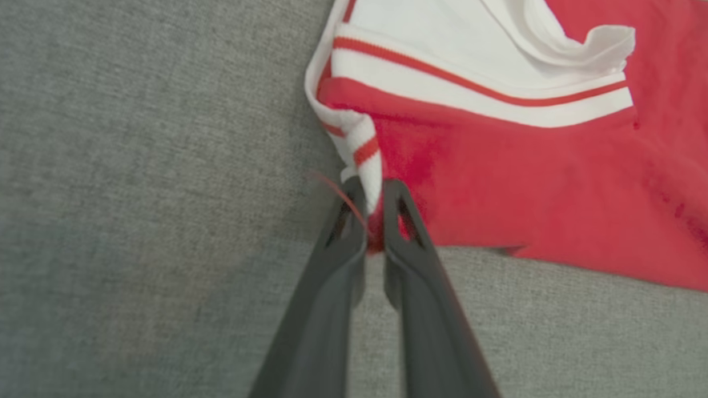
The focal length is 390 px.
**Compute the depth of the spot at [537, 43] in camera coordinates.
a: 153 mm b: 307 mm c: 217 mm d: 108 mm**
a

**Is the separation between the spot at [185, 114] and the camera under 45 mm?
a: No b: Yes**
a

**What's the distance to the spot at [621, 365] from the camera position?
a: 123 mm b: 173 mm**
b

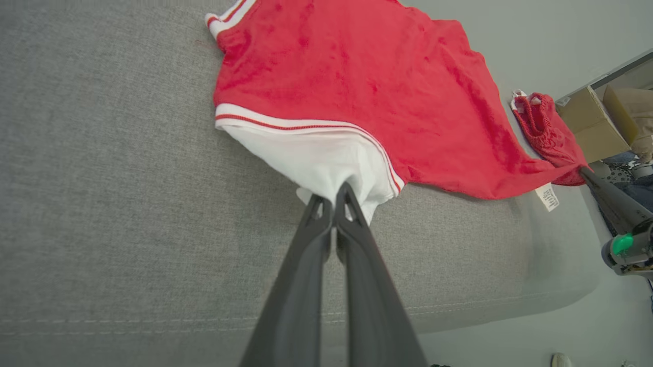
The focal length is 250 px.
**Compute the depth of the spot at [203, 16] in camera coordinates.
a: 119 mm b: 171 mm**
b

**Is the separation between the spot at [124, 118] and the camera under 80 mm?
a: No b: Yes**
a

**What's the distance to the spot at [518, 108] from the camera position?
a: 243 mm b: 382 mm**
b

